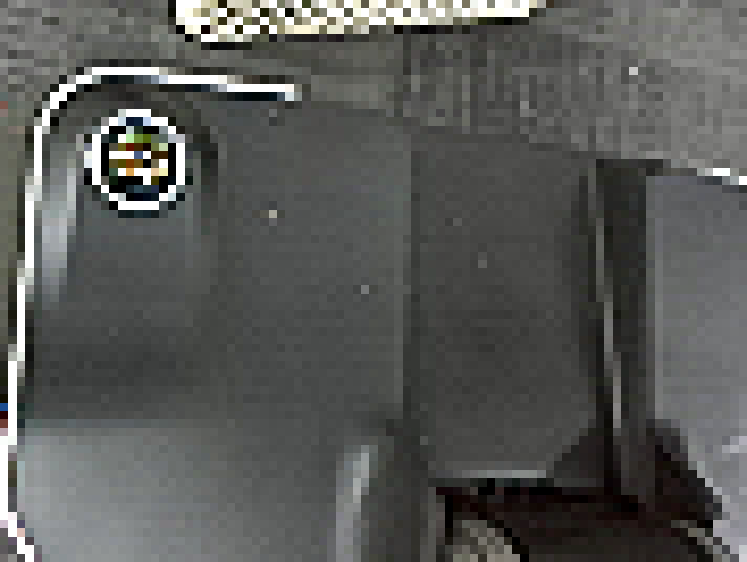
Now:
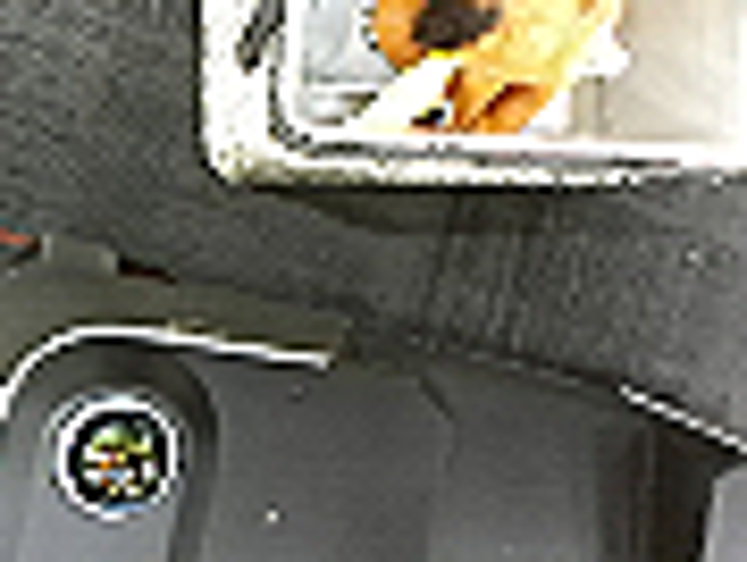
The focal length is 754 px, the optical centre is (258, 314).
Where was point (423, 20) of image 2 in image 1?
out of view
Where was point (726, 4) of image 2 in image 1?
out of view
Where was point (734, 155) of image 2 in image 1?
out of view
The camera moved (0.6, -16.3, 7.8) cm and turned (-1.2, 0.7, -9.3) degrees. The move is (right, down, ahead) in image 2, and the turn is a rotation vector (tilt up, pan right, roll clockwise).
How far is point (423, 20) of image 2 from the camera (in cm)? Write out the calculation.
In image 1: out of view, so can't triangulate
Estimated depth ≈ 46.5 cm
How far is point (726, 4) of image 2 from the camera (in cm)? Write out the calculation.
In image 1: out of view, so can't triangulate
Estimated depth ≈ 55.8 cm
